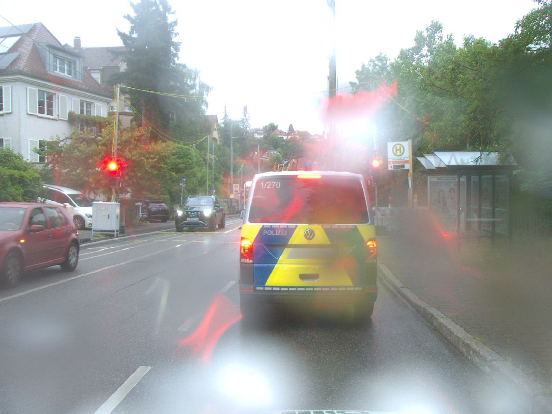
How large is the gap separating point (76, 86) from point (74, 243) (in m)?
29.3

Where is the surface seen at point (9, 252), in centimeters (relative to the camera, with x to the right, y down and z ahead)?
(-455, 75, 971)

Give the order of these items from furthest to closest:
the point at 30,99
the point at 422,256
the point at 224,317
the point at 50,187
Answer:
the point at 30,99 → the point at 50,187 → the point at 422,256 → the point at 224,317

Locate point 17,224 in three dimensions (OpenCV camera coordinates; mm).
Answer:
(-5427, 345, 11899)

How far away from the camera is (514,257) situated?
12.0m

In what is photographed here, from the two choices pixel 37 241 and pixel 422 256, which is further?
pixel 422 256

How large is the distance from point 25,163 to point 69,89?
6118mm

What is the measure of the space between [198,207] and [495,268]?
18752 millimetres

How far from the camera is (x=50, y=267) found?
11.4m

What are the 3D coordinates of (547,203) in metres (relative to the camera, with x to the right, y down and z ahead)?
(10.86, -0.13, 21.89)

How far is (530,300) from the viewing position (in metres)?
8.29

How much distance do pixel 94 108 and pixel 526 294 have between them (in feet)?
122

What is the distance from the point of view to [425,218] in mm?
23131

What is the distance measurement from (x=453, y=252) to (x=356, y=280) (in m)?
9.30

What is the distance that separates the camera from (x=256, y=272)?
6988 mm

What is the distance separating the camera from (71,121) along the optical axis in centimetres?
3805

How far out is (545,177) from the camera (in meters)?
17.4

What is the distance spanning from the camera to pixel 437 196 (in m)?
18.8

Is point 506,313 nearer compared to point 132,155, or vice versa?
point 506,313

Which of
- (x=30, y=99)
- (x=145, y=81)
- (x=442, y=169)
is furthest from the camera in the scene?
(x=145, y=81)

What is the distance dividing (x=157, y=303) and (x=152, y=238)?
1410cm

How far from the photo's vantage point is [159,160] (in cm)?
3199

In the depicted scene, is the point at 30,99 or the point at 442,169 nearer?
the point at 442,169
